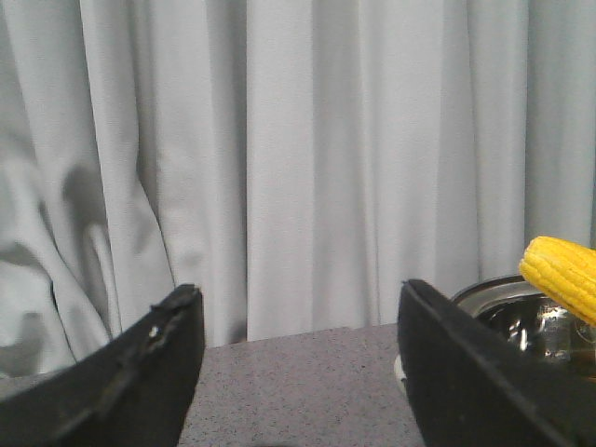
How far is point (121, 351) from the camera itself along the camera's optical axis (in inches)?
3.09

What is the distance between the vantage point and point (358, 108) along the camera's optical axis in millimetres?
604

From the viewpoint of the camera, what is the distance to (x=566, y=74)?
0.649 metres

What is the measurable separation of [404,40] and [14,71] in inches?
18.20

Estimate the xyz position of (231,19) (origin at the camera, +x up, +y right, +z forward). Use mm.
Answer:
(218, -79, 542)

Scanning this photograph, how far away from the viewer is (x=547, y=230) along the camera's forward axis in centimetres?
69.3

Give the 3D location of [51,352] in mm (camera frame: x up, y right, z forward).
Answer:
(-175, -292, 548)

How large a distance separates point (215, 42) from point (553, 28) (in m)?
0.468

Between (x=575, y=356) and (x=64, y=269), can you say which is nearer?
(x=575, y=356)

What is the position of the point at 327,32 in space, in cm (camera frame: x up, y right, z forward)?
(21.0, 3.5, 56.2)

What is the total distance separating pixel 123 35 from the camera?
520 mm

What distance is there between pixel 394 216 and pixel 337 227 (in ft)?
0.253

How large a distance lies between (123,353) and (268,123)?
487mm

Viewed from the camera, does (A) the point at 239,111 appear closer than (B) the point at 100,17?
No

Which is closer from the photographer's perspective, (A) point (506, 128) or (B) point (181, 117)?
(B) point (181, 117)

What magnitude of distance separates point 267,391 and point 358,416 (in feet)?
0.335

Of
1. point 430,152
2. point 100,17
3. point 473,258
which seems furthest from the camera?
point 473,258

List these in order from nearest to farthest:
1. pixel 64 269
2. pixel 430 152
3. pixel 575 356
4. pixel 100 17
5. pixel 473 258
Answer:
pixel 575 356 → pixel 100 17 → pixel 64 269 → pixel 430 152 → pixel 473 258

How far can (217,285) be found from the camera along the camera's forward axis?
1.905 ft

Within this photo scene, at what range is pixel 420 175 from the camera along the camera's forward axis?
1.959 ft

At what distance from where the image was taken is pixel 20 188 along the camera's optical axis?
1.868 feet

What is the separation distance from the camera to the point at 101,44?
49.3cm

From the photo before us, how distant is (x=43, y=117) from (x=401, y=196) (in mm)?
434
